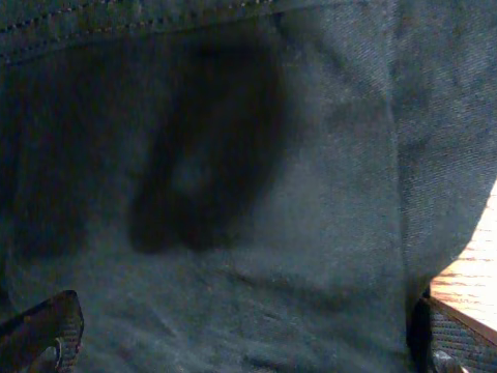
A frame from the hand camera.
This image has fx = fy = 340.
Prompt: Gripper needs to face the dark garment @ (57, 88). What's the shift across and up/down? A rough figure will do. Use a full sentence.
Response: To line the gripper up with the dark garment @ (57, 88), it should move 7 cm left and 5 cm up.

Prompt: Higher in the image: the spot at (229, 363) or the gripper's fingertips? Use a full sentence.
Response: The gripper's fingertips are higher in the image.

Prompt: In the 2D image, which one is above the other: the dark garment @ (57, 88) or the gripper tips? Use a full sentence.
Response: The dark garment @ (57, 88) appears above the gripper tips in the 2D image.

